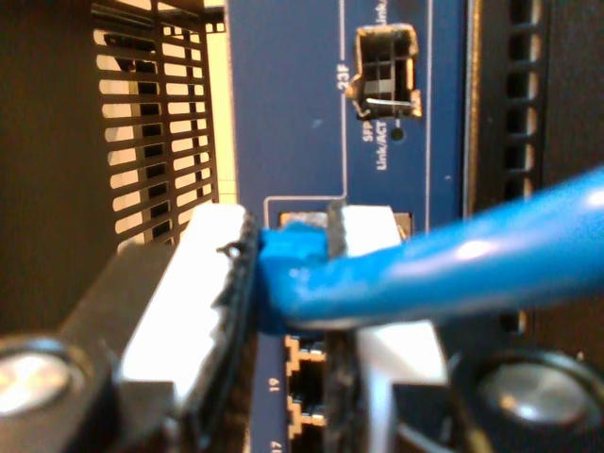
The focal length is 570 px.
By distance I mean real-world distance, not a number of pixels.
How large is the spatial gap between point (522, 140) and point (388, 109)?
0.025 metres

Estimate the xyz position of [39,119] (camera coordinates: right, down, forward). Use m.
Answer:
(-0.136, -0.053, 0.293)

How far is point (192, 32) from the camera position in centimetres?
48.3

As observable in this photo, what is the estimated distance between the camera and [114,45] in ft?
1.177

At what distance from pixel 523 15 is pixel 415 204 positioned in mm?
38

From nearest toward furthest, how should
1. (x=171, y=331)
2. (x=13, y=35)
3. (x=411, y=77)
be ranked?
1. (x=171, y=331)
2. (x=411, y=77)
3. (x=13, y=35)

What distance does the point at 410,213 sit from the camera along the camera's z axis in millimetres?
113

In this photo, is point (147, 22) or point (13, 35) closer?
point (13, 35)

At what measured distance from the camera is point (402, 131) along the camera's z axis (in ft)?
0.358

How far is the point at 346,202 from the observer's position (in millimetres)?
114

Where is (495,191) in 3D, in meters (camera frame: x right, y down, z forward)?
(0.032, -0.006, 0.100)

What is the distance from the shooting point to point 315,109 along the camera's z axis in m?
0.111

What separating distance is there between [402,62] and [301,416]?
0.076 metres

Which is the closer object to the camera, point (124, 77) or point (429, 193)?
point (429, 193)

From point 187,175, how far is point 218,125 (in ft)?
0.270

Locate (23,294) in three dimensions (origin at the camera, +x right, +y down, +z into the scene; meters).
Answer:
(-0.142, 0.035, 0.289)

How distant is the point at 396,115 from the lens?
0.356 feet

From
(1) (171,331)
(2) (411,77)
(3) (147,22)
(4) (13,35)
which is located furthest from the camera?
(3) (147,22)

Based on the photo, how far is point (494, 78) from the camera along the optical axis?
0.316ft

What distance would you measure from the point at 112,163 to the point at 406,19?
291 mm

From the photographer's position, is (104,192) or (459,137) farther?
(104,192)

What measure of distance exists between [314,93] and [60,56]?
24.5cm

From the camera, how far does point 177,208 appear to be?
0.466 meters
